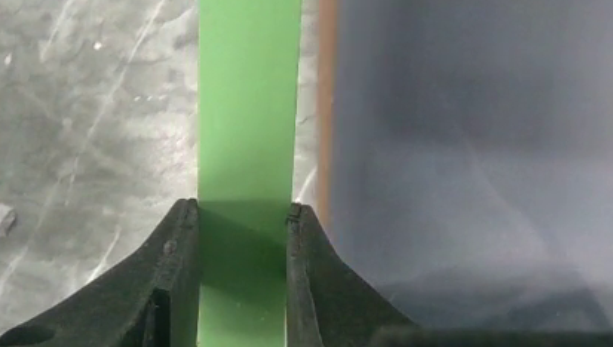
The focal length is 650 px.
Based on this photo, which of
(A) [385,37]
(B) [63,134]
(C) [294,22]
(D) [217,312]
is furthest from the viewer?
(B) [63,134]

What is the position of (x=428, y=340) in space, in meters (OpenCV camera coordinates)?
(0.006, 0.009, 0.035)

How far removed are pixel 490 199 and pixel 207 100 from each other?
13.4cm

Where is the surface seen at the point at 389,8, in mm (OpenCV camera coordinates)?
(27, -54, 208)

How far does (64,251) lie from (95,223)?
20 millimetres

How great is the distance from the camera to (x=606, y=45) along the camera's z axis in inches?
8.02

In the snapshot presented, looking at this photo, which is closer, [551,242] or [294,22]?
[294,22]

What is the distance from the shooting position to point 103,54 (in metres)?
0.225

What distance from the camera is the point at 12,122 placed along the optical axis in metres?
0.239

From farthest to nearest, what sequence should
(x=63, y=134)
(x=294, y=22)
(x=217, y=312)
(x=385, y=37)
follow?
(x=63, y=134), (x=385, y=37), (x=294, y=22), (x=217, y=312)

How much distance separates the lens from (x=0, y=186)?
0.249 meters

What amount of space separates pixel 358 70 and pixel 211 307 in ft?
0.470

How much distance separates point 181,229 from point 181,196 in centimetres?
12.3

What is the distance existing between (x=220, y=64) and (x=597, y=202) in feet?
0.508

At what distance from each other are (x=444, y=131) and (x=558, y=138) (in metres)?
0.037

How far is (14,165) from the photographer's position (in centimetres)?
24.5

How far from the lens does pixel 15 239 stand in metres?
0.256

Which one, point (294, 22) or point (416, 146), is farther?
point (416, 146)

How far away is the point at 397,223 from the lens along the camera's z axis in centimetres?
23.3

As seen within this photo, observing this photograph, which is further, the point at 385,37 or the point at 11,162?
the point at 11,162

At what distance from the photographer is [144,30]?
0.220 meters

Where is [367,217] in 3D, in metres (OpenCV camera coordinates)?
(0.021, 0.015, 0.233)

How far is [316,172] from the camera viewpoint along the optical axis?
23.0 cm
